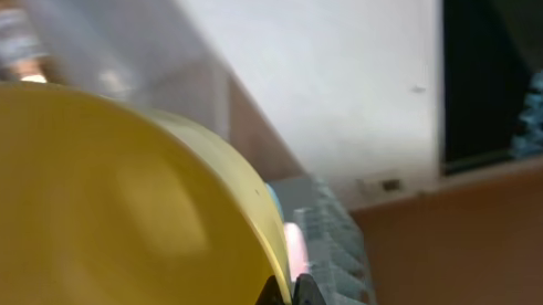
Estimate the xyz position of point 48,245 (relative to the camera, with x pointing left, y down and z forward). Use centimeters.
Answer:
(7.6, 3.2, 12.6)

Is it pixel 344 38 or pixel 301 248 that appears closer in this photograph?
pixel 301 248

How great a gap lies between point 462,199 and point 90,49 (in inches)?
46.35

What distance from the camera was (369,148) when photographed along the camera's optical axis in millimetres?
942

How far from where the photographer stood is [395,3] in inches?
23.13

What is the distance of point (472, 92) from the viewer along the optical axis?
788 mm

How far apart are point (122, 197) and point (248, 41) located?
0.555 m

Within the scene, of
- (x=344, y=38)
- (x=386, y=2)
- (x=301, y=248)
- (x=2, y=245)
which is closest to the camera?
(x=2, y=245)

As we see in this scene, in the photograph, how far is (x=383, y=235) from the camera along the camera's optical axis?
46.96 inches

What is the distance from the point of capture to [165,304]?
5.13 inches

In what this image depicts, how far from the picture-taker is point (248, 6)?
0.581 metres

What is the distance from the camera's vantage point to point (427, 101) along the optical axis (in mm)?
796

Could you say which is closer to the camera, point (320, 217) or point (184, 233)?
point (184, 233)

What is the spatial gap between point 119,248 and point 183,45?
0.259m

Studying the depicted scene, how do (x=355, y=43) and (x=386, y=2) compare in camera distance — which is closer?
(x=386, y=2)

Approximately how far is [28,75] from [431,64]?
0.678 meters

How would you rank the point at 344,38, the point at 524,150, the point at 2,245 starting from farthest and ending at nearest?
1. the point at 524,150
2. the point at 344,38
3. the point at 2,245

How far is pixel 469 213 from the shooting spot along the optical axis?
1130mm

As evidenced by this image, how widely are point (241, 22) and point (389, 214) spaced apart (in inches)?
34.77

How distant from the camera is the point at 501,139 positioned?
96.0 centimetres

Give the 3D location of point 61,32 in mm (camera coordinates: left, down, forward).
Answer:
(177, -101, 316)

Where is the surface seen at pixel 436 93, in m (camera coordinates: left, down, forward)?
(-0.366, -0.131, 0.779)

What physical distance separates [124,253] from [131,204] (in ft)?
0.062
